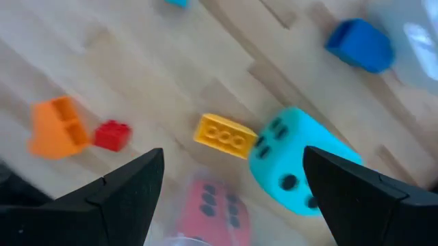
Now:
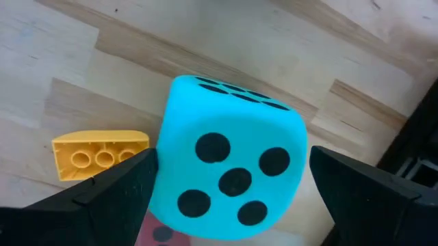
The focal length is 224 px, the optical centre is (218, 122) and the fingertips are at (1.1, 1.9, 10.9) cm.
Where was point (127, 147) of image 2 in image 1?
[239, 135]
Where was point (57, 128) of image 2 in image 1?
[200, 106]
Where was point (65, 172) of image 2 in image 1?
[198, 135]
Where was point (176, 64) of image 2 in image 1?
[288, 97]
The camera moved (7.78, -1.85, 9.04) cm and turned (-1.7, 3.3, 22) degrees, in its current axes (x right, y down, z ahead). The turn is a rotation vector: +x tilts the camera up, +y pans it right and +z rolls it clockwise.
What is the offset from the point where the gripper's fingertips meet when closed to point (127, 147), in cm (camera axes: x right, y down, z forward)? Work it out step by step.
In image 1: (239, 135)
Lens distortion: small
With the camera's turn undone = (239, 135) rotated by (1.7, -3.3, -22) degrees = (228, 122)
Shift in x = 228 - 127 = 101 px
Pixels from centre = 228 - 218 = 10 px
Depth = (focal length * move right - pixels from centre * move ahead) / shift = (224 * 7.78 - 10 * 9.04) / 101 = (1742.72 - 90.4) / 101 = 1652.32 / 101 = 16.4 cm
Right of the camera = (x - centre x) * depth / focal length = (127 - 218) * 16.4 / 224 = -6.7 cm
Down from the camera = (y - centre y) * depth / focal length = (147 - 122) * 16.4 / 224 = 1.8 cm
From the fingertips = (right, down, depth) - fingertips = (-6.7, 1.8, 16.4) - (1.1, 1.9, 10.9) = (-7.8, -0.1, 5.5) cm
If I closed now, would that point be between the fingertips? no
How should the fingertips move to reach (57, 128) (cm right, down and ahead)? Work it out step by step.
In image 1: (200, 106)
Lens distortion: small
With the camera's turn undone = (200, 106) rotated by (1.7, -3.3, -22) degrees = (181, 110)
Shift in x = 181 - 57 = 124 px
Pixels from centre = 181 - 218 = -37 px
Depth = (focal length * move right - pixels from centre * move ahead) / shift = (224 * 7.78 - (-37) * 9.04) / 124 = (1742.72 - (-334.48)) / 124 = 2077.2 / 124 = 16.8 cm
Right of the camera ≈ -12.3 cm
Down from the camera ≈ 0.5 cm
From the fingertips = (right, down, depth) - fingertips = (-12.3, 0.5, 16.8) - (1.1, 1.9, 10.9) = (-13.4, -1.4, 5.9) cm
If I closed now, would that point be between the fingertips? no
